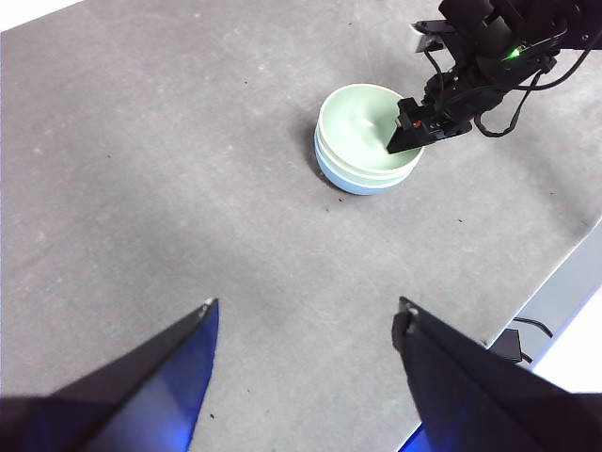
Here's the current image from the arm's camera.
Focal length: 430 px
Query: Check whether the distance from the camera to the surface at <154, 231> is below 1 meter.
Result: yes
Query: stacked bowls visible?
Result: yes
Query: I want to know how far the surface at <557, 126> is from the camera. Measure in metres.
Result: 0.693 meters
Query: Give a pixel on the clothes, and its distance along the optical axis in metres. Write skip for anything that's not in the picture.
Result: skip
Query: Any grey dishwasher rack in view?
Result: no
